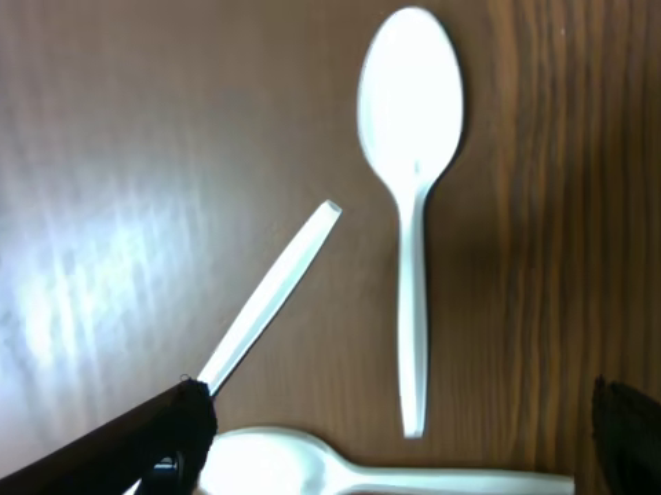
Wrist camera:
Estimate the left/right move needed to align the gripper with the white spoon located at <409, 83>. 0.5 cm to the right
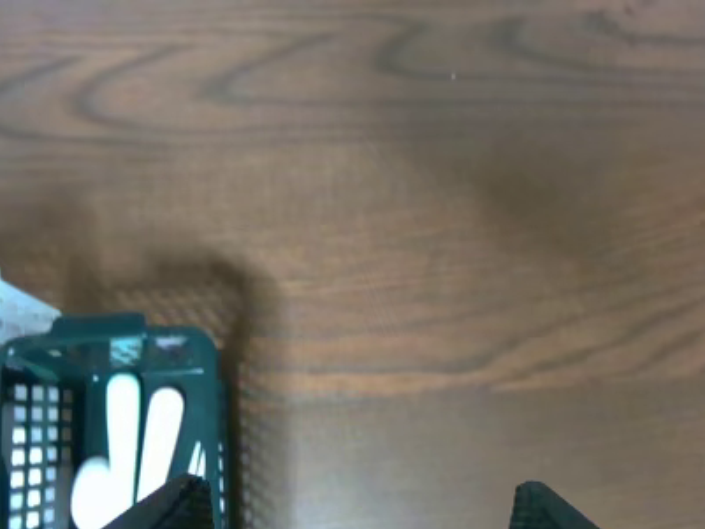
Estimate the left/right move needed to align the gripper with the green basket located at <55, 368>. 18.8 cm to the left
